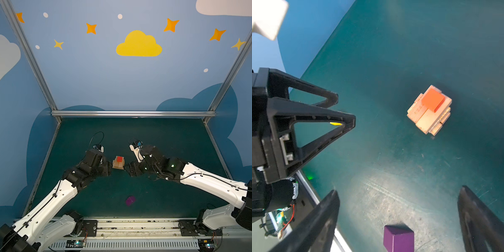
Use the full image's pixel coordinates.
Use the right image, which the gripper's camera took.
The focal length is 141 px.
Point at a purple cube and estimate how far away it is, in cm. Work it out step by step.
Position in the image: (398, 238)
Edge pixels: (383, 238), (414, 238)
Size in pixels = 414 - 383 = 31 px
Actual size: about 5.5 cm
Distance from the camera = focal length * actual size / size in pixels = 141 * 5.5 / 31 = 25.0 cm
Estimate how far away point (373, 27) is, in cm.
45.7
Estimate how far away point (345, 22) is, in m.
0.52
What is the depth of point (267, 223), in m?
0.36
